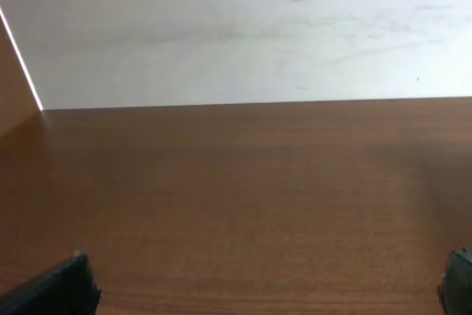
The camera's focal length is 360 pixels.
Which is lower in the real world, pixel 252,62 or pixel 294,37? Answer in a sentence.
Pixel 252,62 is lower.
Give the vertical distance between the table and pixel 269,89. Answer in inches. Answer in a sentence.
Its height is 0.9 inches.
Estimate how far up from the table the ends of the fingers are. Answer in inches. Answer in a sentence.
I'd estimate 6.8 inches.
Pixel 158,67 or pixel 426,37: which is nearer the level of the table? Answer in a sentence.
It's pixel 158,67.
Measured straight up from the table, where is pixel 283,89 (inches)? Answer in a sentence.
Its height is 0.8 inches.
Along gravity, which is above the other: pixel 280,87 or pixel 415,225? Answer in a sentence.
Pixel 280,87 is higher.
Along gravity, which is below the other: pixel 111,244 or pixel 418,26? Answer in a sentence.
Pixel 111,244 is lower.
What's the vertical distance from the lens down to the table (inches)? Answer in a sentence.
The camera is at 9.8 inches.
